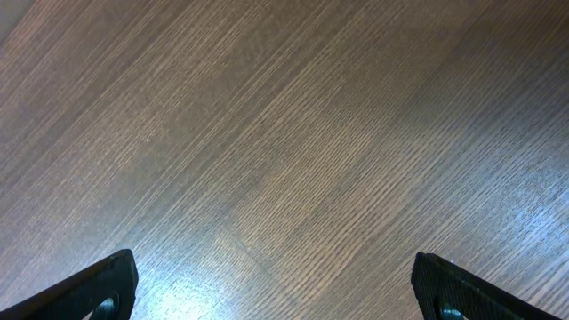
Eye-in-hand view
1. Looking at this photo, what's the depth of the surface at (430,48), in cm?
24.5 centimeters.
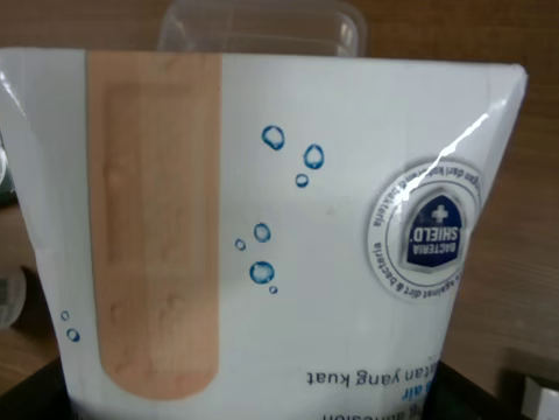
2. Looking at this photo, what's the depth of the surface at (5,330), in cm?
34.9 centimeters.
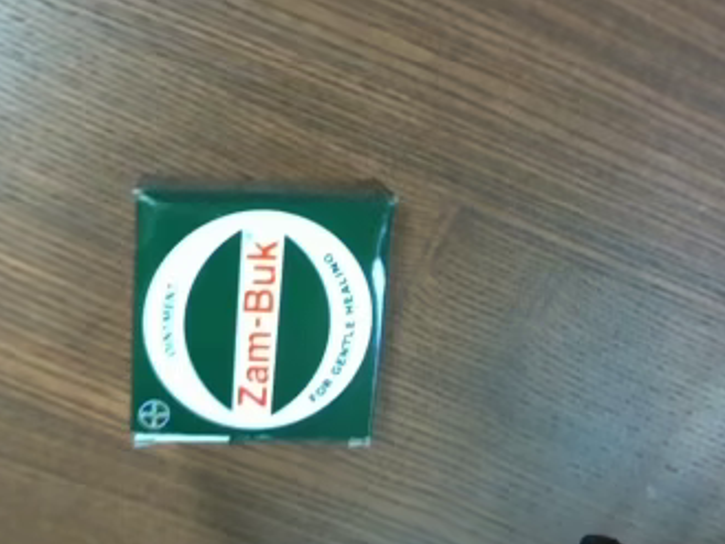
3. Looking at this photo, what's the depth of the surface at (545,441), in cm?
23.0 centimeters.
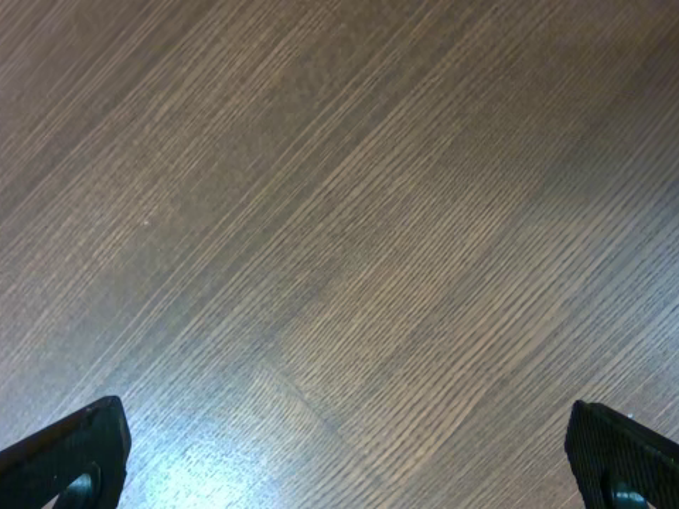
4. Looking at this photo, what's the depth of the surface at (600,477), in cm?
8.2 centimeters.
